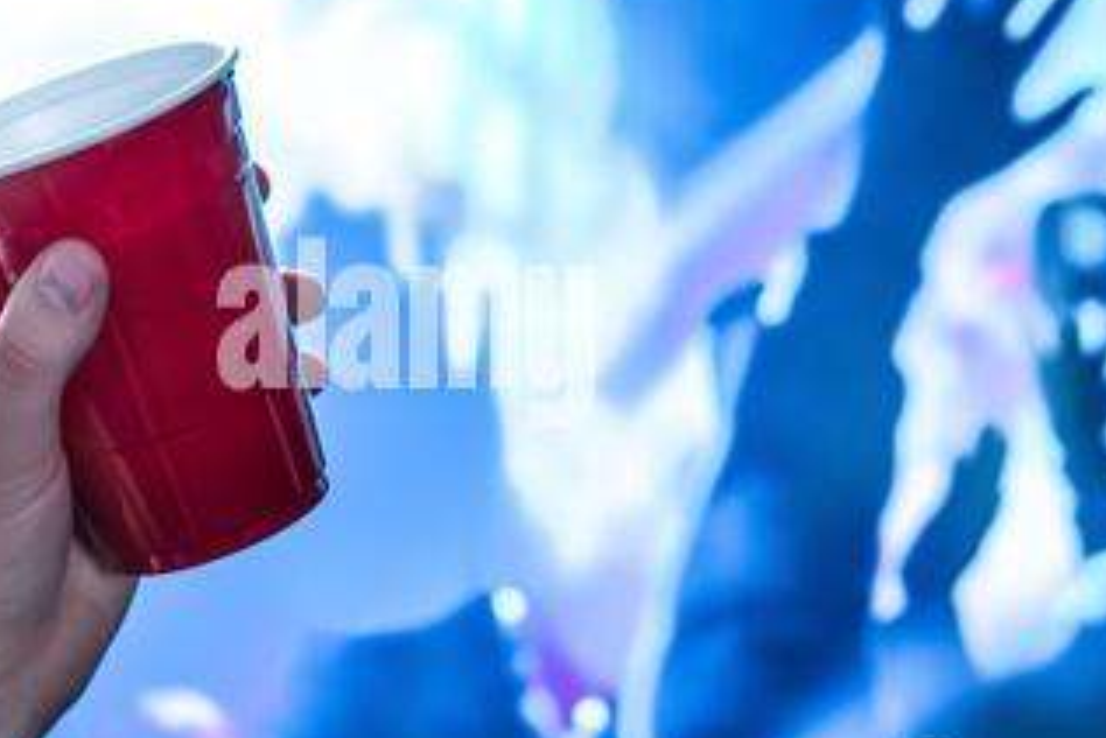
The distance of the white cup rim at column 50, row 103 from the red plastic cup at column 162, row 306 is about 71 mm.
